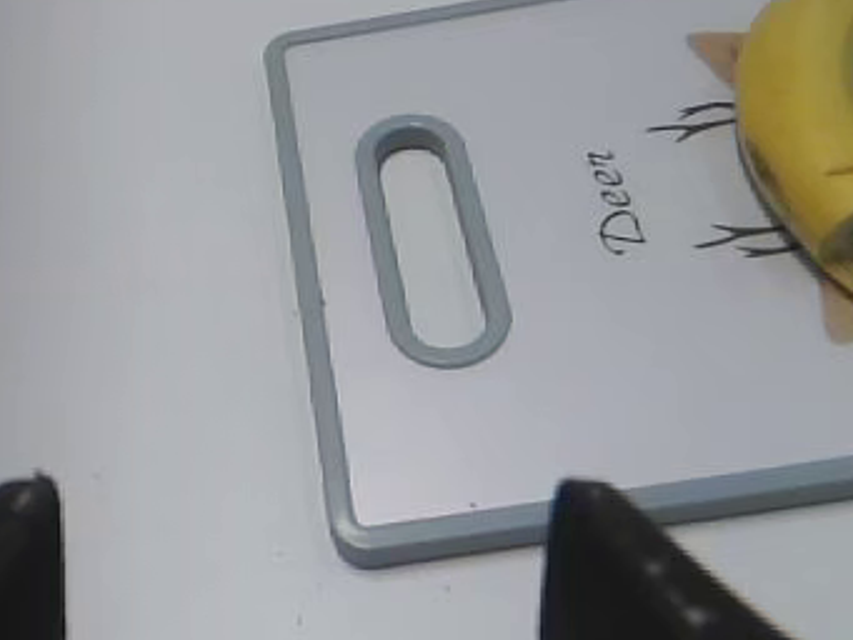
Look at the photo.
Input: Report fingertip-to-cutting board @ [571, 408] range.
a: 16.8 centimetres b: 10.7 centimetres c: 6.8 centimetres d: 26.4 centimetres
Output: d
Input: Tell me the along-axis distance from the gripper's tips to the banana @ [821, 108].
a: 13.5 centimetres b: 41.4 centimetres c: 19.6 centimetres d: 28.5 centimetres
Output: d
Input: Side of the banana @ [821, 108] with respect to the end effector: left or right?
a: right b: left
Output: a
